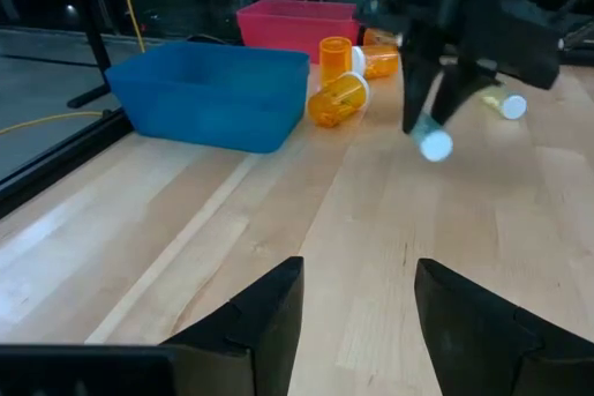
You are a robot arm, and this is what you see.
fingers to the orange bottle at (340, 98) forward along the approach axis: 0.340 metres
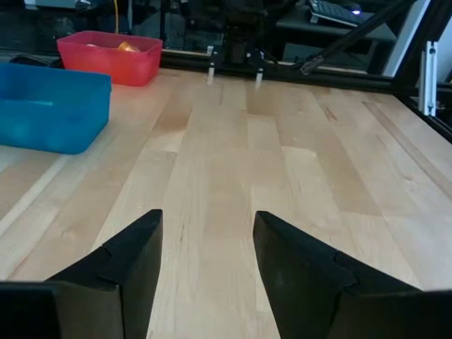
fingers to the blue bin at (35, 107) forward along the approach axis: 0.252 metres
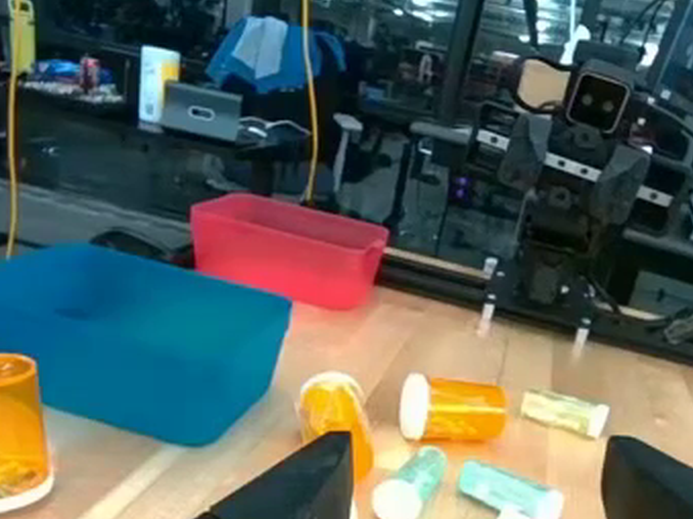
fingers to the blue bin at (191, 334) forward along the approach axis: 0.383 metres
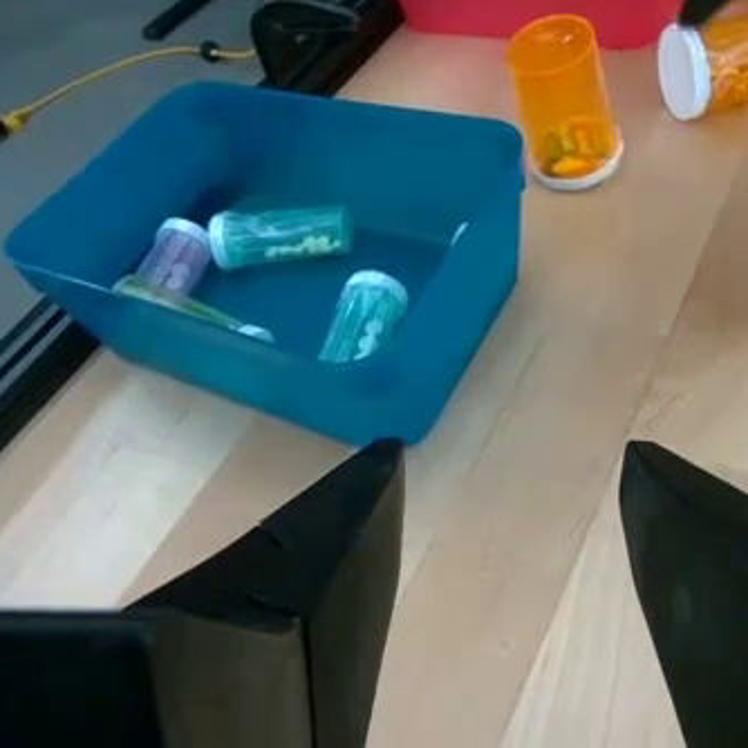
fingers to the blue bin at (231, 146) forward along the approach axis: 0.277 metres
